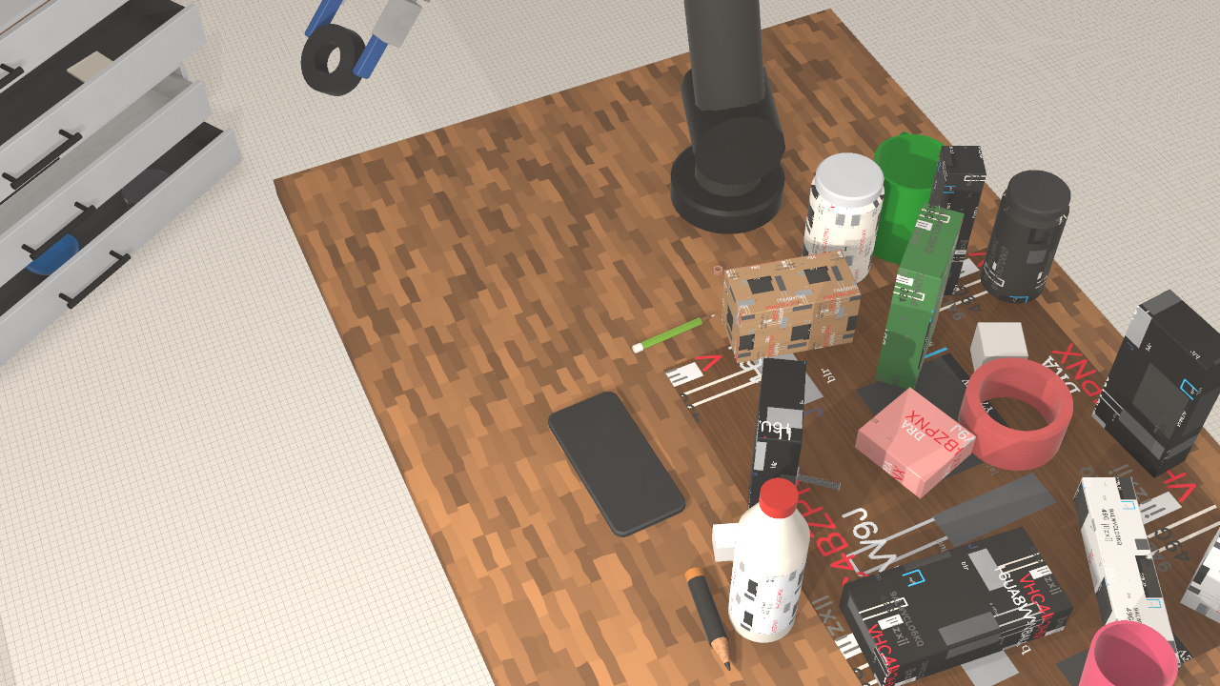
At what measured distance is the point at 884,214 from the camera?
151.1 centimetres

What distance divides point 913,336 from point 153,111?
162.2cm

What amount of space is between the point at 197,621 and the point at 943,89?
5.308ft

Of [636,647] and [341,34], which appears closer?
[636,647]

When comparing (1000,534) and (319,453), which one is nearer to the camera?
(1000,534)

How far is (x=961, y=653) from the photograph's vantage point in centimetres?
123.4

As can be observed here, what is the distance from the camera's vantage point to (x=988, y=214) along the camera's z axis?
5.240 ft

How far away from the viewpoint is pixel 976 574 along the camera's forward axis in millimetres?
1264

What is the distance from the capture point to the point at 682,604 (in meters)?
1.294

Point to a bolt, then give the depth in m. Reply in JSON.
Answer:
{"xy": [817, 481], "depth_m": 1.362}

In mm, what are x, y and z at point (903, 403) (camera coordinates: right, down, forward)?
(281, 58, 1396)

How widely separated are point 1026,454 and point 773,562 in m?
0.331

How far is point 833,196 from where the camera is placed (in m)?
1.434

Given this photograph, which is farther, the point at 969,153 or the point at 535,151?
the point at 535,151

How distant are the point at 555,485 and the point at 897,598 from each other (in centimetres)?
33.5

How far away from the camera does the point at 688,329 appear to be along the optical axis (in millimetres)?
1491

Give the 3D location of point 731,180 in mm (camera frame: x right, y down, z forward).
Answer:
(128, -171, 1529)

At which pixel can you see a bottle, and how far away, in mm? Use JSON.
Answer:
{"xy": [768, 564], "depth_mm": 1169}

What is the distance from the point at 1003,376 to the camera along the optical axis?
55.54 inches
